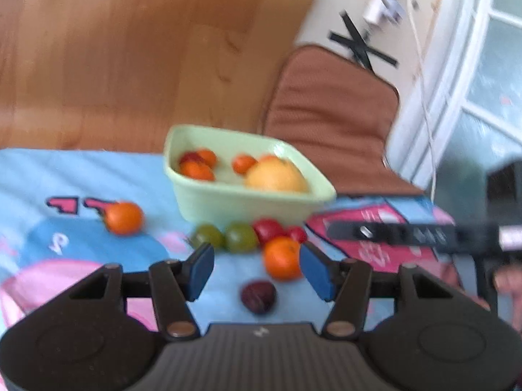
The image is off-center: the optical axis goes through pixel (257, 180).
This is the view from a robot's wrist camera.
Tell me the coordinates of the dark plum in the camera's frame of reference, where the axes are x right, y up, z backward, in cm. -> (-0.2, -7.8, -17.7)
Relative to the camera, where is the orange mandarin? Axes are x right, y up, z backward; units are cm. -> (1.7, -5.9, -21.2)
